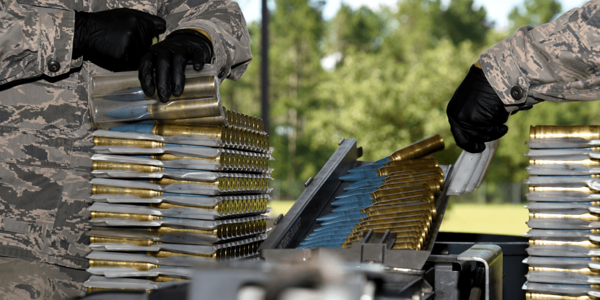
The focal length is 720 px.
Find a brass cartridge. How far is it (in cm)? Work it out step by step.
Location: (401, 207)
Endpoints: (360, 210), (435, 204)
Span in pixels = √((435 − 360)² + (210 − 204)²) = 75 px
Actual span ≈ 10.1 cm
Distance from the camera = focal length × actual span / span in pixels = 720 × 10.1 / 75 = 97.0 cm
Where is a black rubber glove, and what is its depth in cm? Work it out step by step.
Location: (116, 37)
Endpoints: (74, 42), (164, 31)
Span in pixels = √((164 − 74)² + (42 − 31)²) = 91 px
Actual span ≈ 12.5 cm
Distance from the camera = focal length × actual span / span in pixels = 720 × 12.5 / 91 = 98.9 cm
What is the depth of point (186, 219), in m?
0.93
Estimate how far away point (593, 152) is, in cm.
90.9
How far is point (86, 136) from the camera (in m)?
1.10
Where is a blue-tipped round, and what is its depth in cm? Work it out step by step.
Location: (128, 95)
Endpoints: (102, 96), (149, 98)
Span in pixels = √((149 − 102)² + (98 − 96)²) = 47 px
Actual span ≈ 6.2 cm
Distance from the camera = focal length × actual span / span in pixels = 720 × 6.2 / 47 = 95.0 cm
